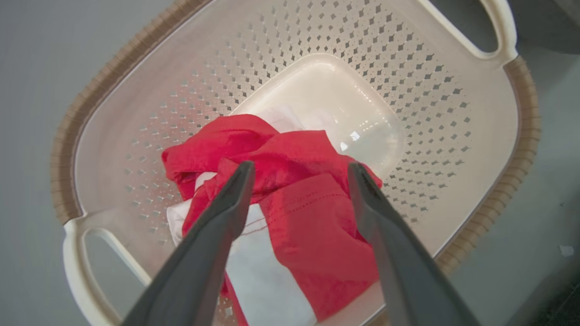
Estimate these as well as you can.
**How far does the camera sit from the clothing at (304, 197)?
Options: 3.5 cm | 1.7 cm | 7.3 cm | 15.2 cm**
15.2 cm

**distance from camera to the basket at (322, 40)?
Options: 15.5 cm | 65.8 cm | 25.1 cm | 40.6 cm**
25.1 cm

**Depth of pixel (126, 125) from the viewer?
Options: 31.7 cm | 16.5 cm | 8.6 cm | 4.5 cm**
16.5 cm

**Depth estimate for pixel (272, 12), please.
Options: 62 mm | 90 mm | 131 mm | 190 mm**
190 mm

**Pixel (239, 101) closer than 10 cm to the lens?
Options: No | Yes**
No

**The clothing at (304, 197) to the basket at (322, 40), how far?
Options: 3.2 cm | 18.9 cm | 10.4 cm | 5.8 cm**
18.9 cm

